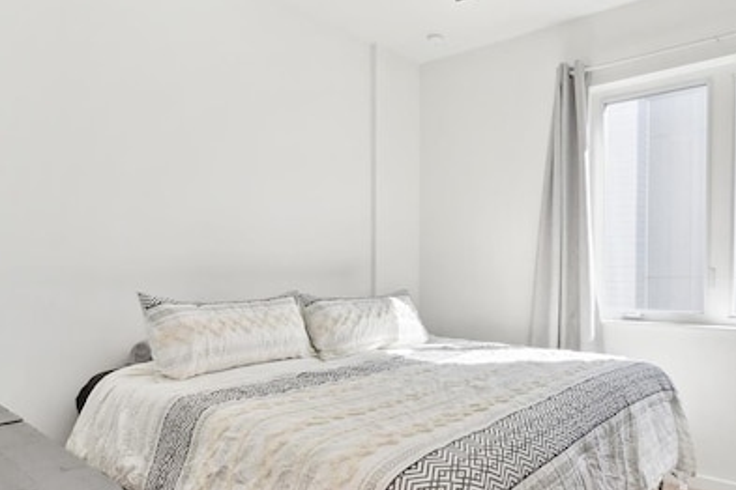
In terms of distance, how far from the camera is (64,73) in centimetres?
254

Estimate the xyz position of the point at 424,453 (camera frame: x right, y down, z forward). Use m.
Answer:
(0.14, 0.53, 1.31)

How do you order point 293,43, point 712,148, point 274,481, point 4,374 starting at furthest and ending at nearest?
point 293,43
point 712,148
point 4,374
point 274,481

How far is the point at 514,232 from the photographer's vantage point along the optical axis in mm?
3608

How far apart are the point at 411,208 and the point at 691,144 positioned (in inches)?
76.5

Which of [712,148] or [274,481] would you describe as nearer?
[274,481]

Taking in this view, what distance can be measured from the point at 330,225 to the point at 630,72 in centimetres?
204

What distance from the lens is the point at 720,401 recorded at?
8.69 ft

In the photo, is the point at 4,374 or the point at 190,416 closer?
the point at 190,416

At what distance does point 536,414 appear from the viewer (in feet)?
5.32

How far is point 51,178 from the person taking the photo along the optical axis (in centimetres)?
247

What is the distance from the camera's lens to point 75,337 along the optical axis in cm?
248

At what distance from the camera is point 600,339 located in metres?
3.08

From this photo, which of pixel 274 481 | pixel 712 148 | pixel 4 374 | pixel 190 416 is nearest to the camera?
pixel 274 481

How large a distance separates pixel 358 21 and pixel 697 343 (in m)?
2.80

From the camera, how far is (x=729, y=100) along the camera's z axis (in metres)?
2.85

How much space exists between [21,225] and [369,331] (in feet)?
5.28

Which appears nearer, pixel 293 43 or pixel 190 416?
pixel 190 416

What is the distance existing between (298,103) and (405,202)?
1111mm

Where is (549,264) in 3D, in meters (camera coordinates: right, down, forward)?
(1.15, 0.13, 3.28)

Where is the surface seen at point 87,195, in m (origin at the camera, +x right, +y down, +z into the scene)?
(-1.24, -0.21, 2.56)

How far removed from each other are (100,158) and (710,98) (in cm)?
317

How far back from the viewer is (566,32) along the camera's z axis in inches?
134
